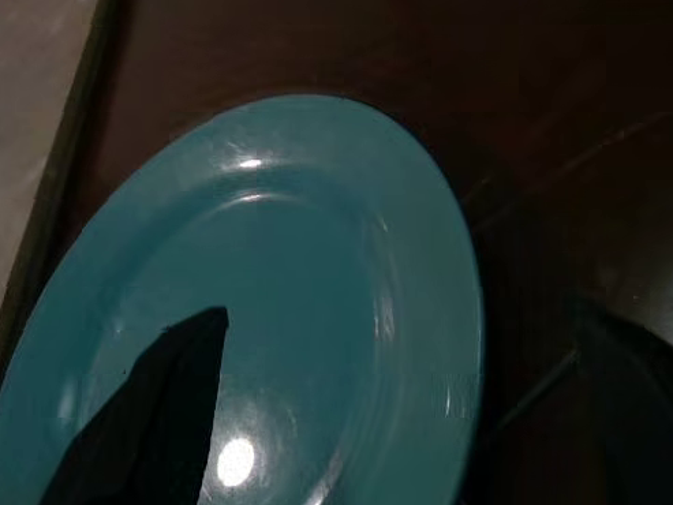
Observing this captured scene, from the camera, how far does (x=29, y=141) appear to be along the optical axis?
0.36 m

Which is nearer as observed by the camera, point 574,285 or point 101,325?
point 574,285

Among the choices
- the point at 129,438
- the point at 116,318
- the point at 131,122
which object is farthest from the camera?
the point at 131,122

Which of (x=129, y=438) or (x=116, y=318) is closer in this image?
(x=129, y=438)

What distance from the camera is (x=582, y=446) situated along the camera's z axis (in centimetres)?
11.3

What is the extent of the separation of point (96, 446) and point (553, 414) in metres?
0.09

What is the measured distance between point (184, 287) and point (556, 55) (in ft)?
0.50

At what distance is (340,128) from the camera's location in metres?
0.18

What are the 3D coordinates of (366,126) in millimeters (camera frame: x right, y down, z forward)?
(10, -40, 174)

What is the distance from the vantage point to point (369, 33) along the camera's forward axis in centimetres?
21.9

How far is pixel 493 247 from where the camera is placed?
0.15 m

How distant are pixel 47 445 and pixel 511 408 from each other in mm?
177

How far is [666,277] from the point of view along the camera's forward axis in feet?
0.39

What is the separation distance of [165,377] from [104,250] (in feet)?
0.59

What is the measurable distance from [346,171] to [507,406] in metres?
0.09

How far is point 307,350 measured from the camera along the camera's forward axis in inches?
6.56

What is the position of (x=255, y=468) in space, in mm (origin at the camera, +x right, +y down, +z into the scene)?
(-23, 62, 158)

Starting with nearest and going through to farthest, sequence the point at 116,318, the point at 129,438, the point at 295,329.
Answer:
the point at 129,438
the point at 295,329
the point at 116,318

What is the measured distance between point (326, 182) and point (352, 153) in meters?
0.01

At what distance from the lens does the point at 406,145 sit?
15.9 centimetres

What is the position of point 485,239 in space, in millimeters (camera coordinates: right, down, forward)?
(40, -4, 148)

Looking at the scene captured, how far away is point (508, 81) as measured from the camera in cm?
16.6

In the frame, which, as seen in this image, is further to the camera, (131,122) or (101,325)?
(131,122)
